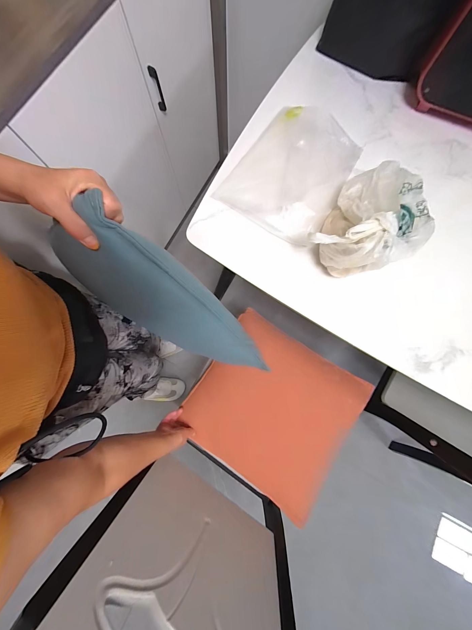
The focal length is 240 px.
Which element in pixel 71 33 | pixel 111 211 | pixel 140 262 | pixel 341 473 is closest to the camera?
pixel 111 211

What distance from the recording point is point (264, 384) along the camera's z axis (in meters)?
0.704

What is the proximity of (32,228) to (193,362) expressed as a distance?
821mm

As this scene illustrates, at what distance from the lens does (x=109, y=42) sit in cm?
54.1

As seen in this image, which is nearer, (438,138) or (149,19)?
(438,138)

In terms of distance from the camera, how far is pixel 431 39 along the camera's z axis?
1.597 feet

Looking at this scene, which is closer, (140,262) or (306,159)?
(140,262)

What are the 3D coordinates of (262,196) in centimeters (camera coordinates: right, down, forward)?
(5.7, -26.4, 51.9)

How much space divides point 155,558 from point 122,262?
467 mm

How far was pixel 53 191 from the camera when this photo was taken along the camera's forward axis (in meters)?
0.232

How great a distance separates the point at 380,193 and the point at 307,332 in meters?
0.804

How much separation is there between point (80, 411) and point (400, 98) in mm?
1041

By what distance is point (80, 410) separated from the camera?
0.500 m

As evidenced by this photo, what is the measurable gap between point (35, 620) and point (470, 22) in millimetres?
1089

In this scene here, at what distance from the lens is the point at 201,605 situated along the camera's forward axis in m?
0.382

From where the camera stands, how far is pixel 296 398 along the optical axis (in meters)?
0.677

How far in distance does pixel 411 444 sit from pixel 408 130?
1.186 m

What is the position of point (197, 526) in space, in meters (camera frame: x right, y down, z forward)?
(-0.079, 0.422, 0.492)

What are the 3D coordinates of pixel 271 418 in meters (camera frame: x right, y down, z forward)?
(0.095, 0.282, 0.669)

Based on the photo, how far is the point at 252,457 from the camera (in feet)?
2.065

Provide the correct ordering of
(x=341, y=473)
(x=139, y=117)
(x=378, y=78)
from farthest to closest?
(x=341, y=473), (x=139, y=117), (x=378, y=78)

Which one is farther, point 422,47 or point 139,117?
point 139,117

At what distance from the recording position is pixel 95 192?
0.236 metres
